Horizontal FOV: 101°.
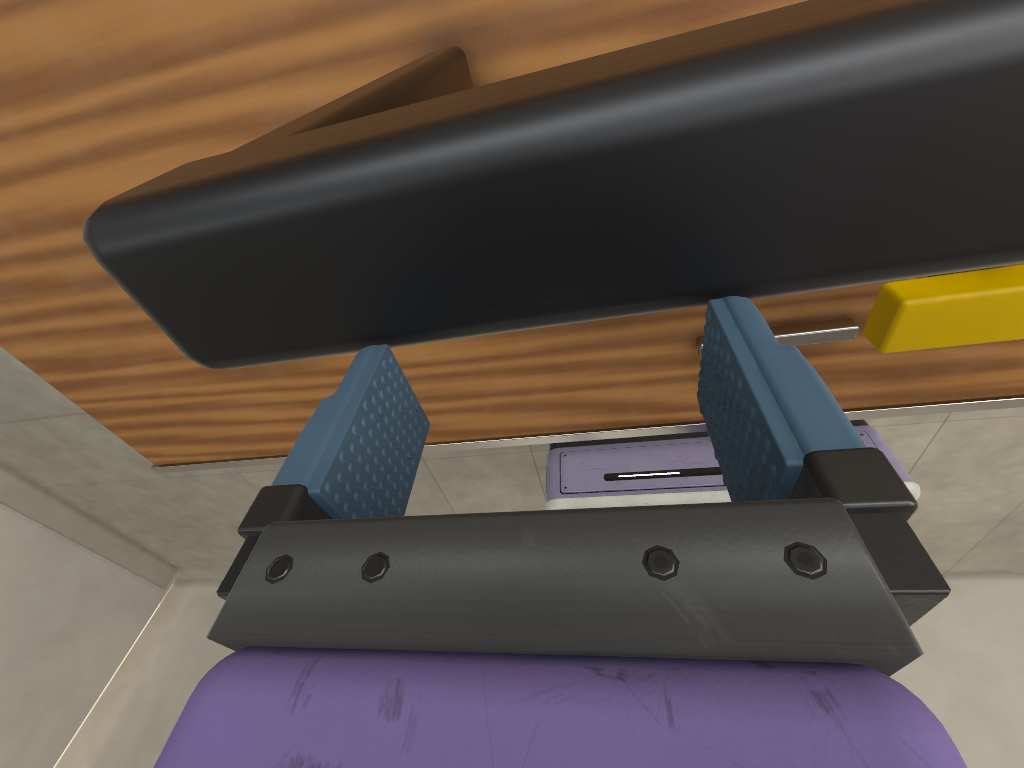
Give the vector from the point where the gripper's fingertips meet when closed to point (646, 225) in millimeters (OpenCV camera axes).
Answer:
(21, -34, -32)

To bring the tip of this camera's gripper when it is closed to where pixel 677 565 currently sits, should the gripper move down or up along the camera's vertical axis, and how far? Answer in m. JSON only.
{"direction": "down", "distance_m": 0.028}

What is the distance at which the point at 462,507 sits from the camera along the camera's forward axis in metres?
2.599

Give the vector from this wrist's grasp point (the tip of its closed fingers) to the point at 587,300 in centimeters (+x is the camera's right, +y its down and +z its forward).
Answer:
(1.0, -1.9, -1.7)

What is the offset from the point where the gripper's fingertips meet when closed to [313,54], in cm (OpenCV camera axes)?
(-18.8, -29.1, 24.5)

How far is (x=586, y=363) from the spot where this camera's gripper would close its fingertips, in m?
0.474

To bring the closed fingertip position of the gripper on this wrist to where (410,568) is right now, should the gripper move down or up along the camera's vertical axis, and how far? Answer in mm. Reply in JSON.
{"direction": "down", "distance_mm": 33}

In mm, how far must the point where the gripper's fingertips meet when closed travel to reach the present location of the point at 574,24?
368

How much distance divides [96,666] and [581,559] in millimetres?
4719

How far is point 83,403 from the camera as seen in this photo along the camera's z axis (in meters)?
0.750

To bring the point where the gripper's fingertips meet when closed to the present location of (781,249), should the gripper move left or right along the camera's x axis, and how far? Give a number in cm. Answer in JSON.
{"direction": "right", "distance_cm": 5.4}

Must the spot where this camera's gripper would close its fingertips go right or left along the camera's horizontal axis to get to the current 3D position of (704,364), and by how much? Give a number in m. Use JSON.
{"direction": "right", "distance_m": 0.044}

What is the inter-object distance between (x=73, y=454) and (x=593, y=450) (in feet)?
10.880

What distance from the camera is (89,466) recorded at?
8.591 feet

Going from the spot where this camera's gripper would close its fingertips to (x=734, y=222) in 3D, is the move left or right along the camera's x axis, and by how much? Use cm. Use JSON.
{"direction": "right", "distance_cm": 4.1}

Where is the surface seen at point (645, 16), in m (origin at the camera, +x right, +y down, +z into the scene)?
(0.108, -0.299, 0.341)

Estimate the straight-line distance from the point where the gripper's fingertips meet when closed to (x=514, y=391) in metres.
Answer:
0.513

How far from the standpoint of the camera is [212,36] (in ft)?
1.222

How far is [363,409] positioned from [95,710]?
5.106 metres

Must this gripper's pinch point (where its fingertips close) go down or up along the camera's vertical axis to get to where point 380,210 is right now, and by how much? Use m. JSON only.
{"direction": "up", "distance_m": 0.038}
